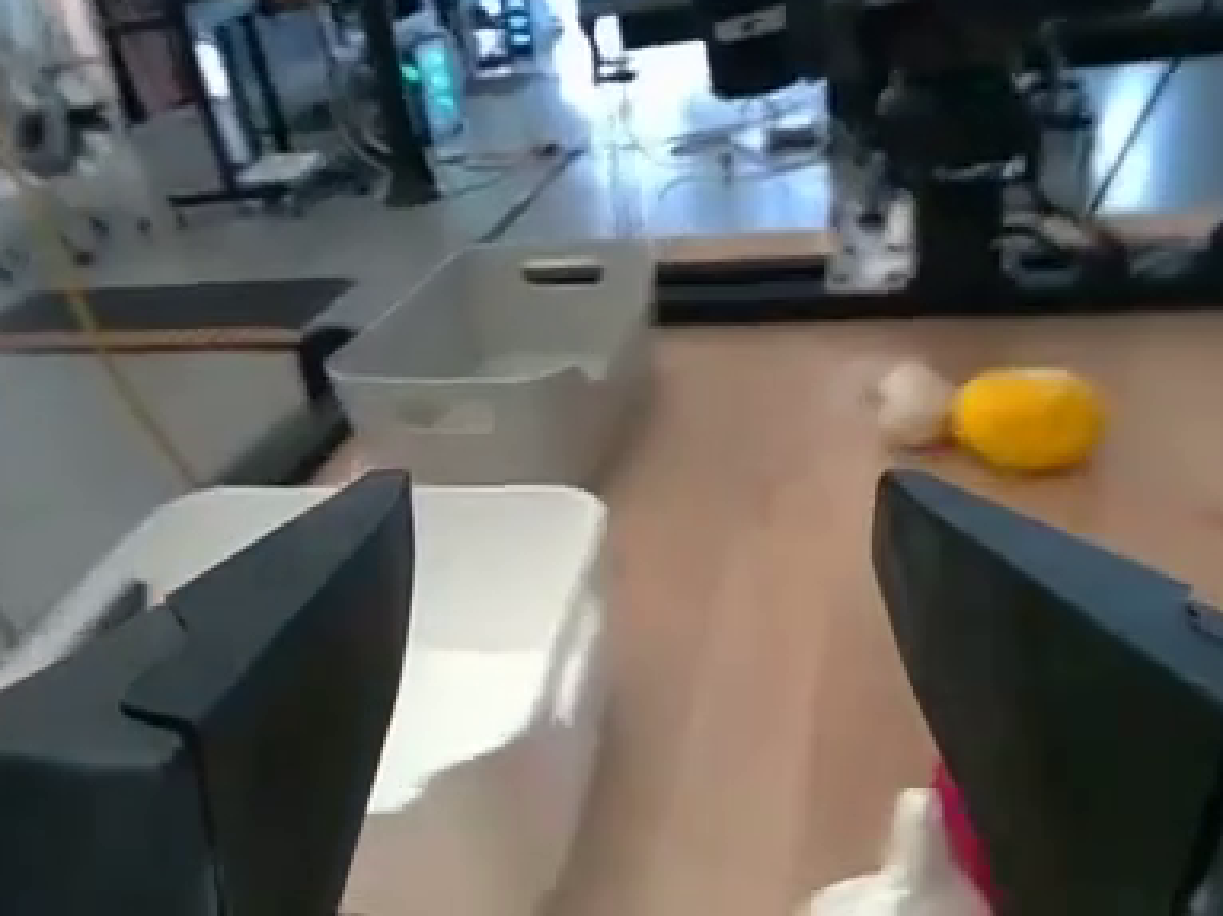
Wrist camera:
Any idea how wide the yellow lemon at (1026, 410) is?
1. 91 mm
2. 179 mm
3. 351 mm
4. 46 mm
4
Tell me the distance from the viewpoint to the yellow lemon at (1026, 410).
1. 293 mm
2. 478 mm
2
